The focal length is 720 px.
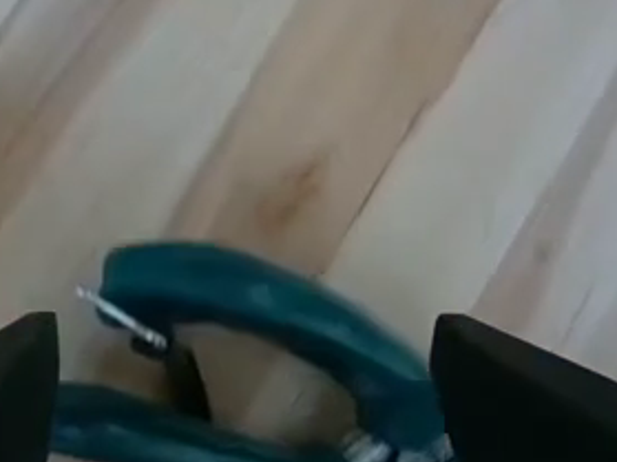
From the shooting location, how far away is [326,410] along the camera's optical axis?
17.6 cm

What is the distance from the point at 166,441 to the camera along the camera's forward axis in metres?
0.136

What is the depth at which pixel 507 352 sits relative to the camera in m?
0.096

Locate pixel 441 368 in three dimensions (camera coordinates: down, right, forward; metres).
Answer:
(0.020, 0.019, 0.111)

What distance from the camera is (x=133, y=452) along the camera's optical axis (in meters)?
0.133

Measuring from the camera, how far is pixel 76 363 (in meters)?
0.143

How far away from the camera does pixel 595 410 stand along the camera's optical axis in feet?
0.261

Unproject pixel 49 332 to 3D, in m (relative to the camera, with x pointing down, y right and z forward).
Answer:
(0.014, -0.036, 0.096)

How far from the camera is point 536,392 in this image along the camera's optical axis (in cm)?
8.6

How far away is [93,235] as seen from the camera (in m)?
0.146

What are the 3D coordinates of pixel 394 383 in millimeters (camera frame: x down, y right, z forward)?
(31, 17, 153)

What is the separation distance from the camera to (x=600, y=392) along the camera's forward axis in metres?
0.085
